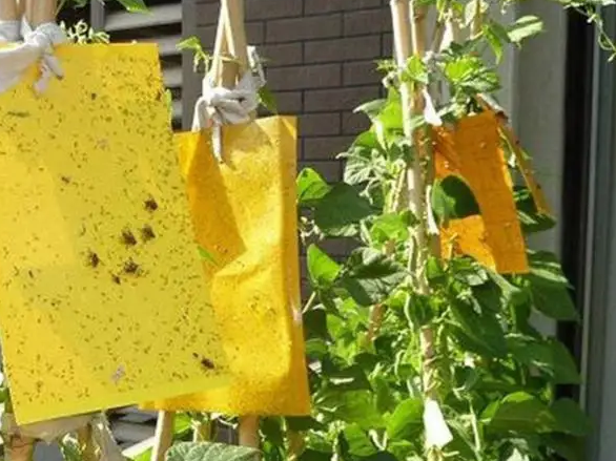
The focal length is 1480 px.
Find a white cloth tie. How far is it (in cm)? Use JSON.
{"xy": [229, 101], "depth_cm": 127.3}
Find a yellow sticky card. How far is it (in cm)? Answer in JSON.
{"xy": [89, 239], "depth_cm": 102.6}
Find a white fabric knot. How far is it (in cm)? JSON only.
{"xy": [5, 59], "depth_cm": 101.4}
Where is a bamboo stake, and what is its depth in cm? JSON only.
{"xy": [412, 180], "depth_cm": 162.5}
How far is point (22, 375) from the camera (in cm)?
99.4
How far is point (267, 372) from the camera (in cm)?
126.3
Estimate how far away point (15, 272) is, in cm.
100.4
